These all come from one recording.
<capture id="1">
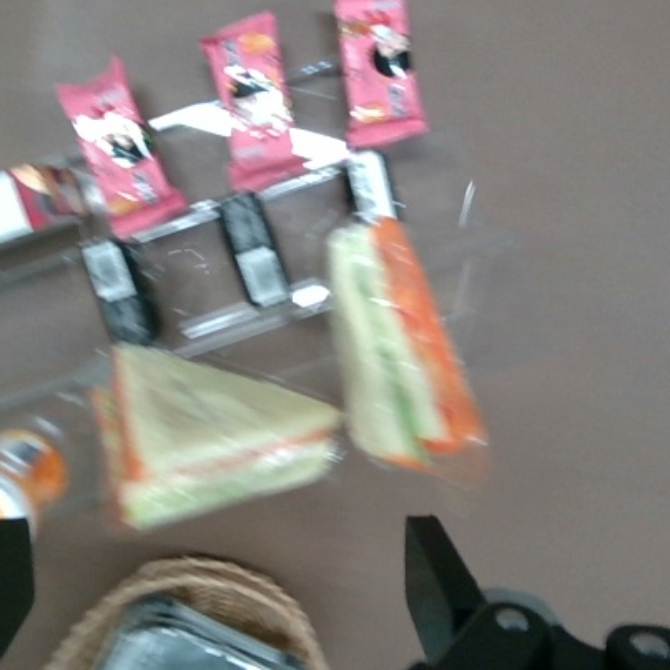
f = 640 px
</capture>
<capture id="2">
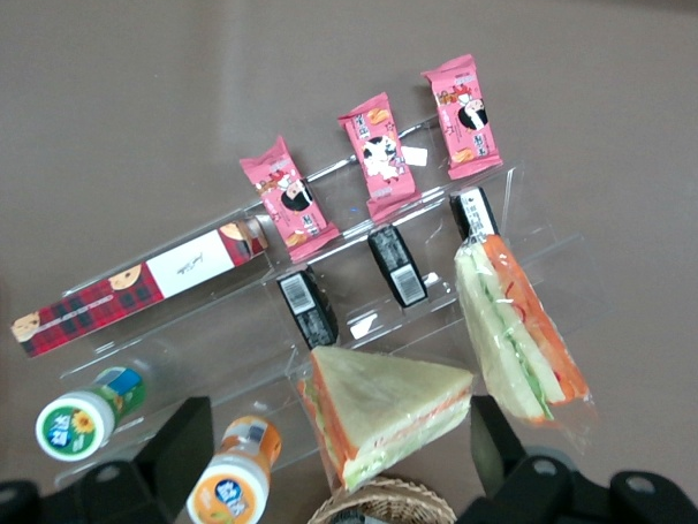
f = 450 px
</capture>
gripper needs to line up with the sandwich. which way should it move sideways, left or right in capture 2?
Right
